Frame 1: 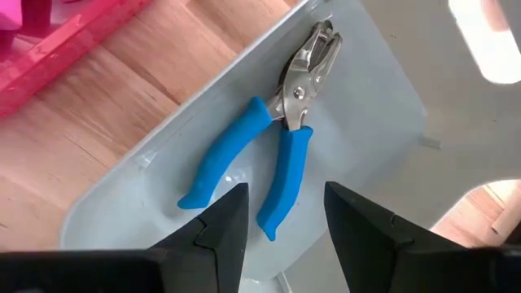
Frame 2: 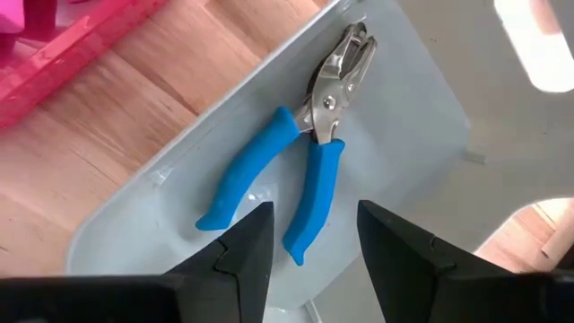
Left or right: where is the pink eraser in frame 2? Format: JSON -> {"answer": "left"}
